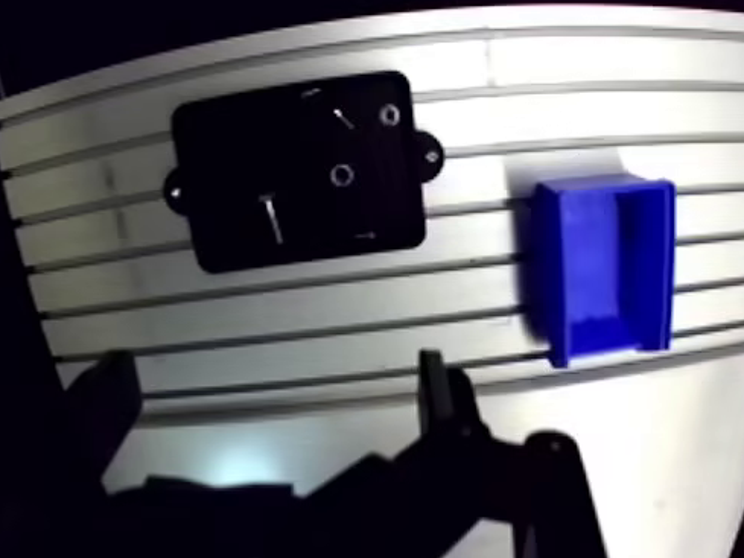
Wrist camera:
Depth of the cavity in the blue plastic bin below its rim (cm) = 7.0 cm
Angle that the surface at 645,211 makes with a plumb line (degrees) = 6 degrees
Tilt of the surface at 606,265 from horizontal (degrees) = 1 degree
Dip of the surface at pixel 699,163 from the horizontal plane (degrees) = 0 degrees
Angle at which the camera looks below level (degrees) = 72 degrees
